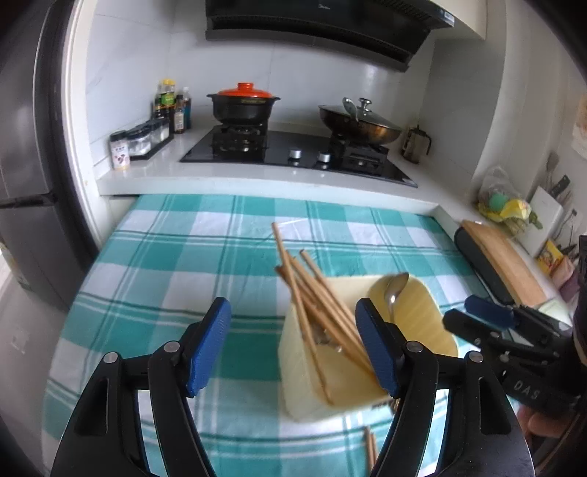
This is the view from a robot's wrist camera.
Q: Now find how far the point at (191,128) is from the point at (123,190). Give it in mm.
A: 544 mm or so.
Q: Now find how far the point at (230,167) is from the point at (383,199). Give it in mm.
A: 422 mm or so.
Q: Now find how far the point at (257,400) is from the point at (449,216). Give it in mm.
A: 666 mm or so.
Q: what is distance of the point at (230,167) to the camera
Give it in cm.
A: Estimated at 55.9 cm.
